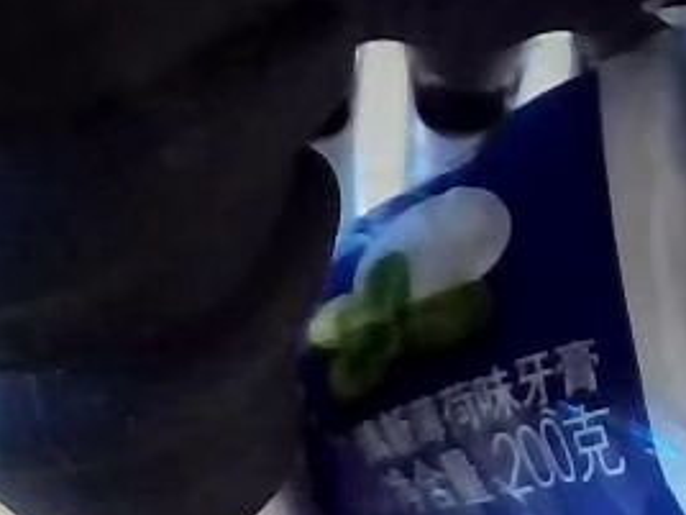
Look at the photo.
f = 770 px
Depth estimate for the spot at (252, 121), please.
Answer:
Its depth is about 6.6 cm.
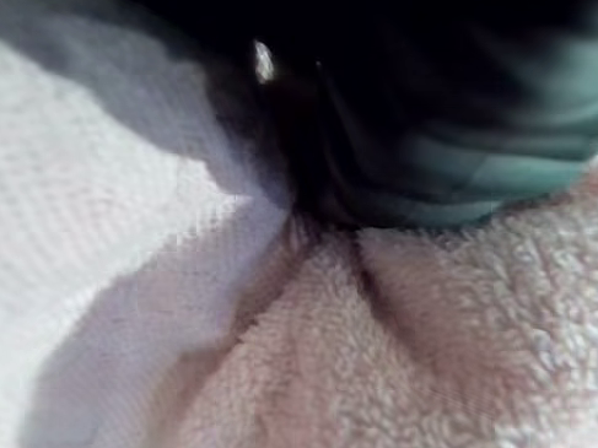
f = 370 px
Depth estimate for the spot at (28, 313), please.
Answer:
Its depth is about 8.2 cm.
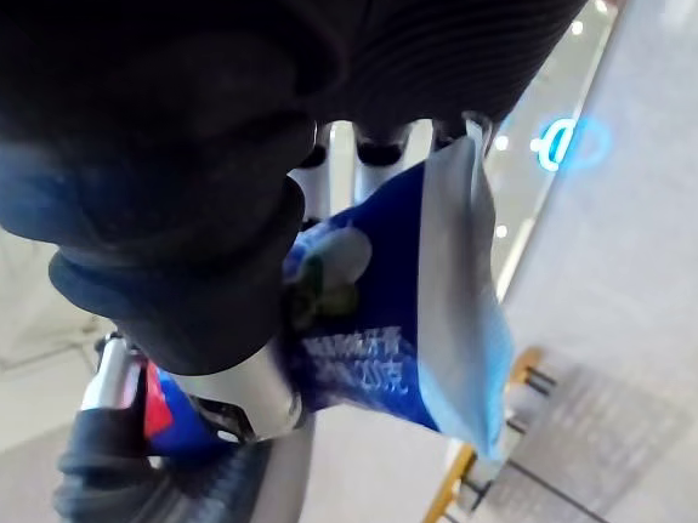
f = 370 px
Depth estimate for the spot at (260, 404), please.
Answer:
Its depth is about 12.2 cm.
